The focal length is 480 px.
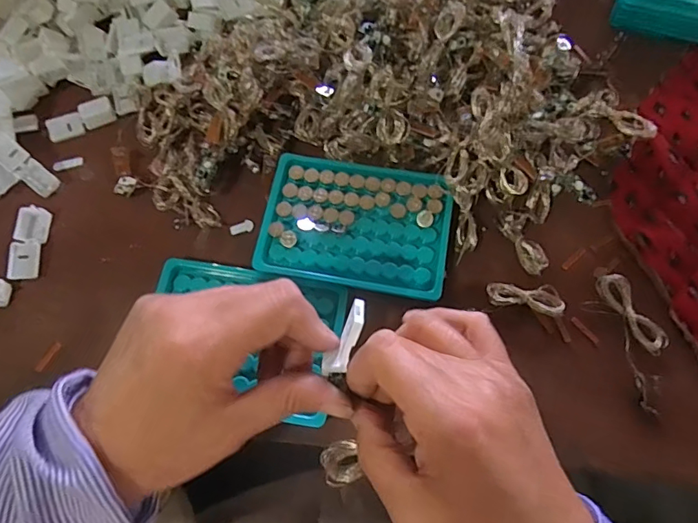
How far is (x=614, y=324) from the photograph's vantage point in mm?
330

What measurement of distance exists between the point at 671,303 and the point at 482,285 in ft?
0.420

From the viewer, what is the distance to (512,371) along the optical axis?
0.778 feet

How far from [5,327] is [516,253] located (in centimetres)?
37.5

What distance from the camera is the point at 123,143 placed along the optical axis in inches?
15.35

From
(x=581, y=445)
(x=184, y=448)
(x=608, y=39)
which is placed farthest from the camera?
(x=608, y=39)

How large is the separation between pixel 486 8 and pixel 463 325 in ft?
0.844

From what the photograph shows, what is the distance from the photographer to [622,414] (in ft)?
1.031

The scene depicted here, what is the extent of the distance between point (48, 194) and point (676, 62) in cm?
52.0

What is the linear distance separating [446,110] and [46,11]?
1.154 ft

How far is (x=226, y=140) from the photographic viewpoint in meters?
0.368

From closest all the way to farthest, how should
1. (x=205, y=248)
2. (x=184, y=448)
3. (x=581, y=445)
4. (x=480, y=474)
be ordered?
(x=480, y=474)
(x=184, y=448)
(x=581, y=445)
(x=205, y=248)

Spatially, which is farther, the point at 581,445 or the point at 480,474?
the point at 581,445

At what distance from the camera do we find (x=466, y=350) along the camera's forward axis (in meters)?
0.233

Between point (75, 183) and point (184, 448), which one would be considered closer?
point (184, 448)

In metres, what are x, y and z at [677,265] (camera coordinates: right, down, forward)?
(0.229, 0.002, 0.338)

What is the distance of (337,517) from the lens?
34.0 centimetres

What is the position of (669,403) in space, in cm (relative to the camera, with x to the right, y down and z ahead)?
(20.9, 9.3, 31.7)

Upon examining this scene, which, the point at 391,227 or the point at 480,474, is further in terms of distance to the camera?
the point at 391,227

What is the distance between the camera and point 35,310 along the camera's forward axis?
355 millimetres

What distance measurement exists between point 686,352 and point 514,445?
0.205 metres

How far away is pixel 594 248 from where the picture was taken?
0.356 meters

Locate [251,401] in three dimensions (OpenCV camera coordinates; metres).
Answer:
(-0.044, 0.063, 0.220)
